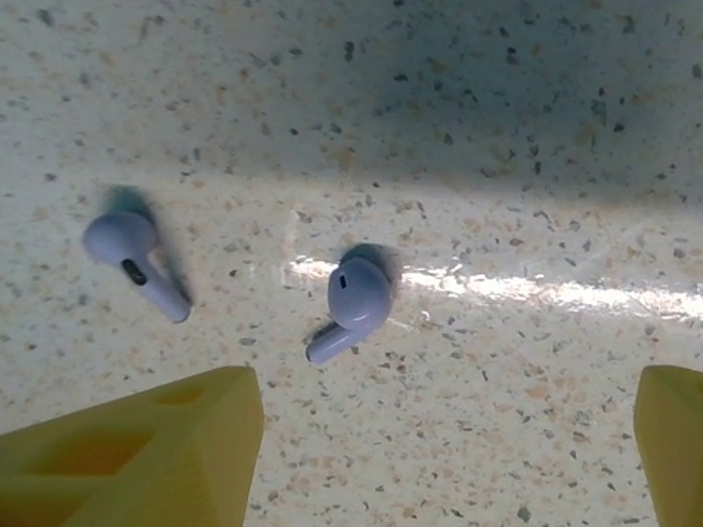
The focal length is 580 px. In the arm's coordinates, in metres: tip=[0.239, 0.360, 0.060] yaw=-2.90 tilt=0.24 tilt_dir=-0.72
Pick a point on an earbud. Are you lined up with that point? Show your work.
Earbud: at (359, 290)
Spot straight below the gripper: (474, 275)
Error right in the picture ≈ -0.025 m
Error up in the picture ≈ -0.002 m
Picture right, in the arm's axes = (cos(yaw), sin(yaw)) = (cos(-2.90), sin(-2.90)) = (-0.971, -0.239)
Picture up, in the arm's axes = (-sin(yaw), cos(yaw)) = (0.239, -0.971)
Move = error right × picture right + error up × picture up = -0.025 × (-0.971, -0.239) + (-0.002) × (0.239, -0.971) = (0.024, 0.008) m
Target = tip + move = (0.239, 0.360) + (0.024, 0.008) = (0.263, 0.368) m
Length of the move = √(0.024² + 0.008²) = 0.025 m
Lined up (within 0.02 m)? 0.025 ≥ 0.02, so no
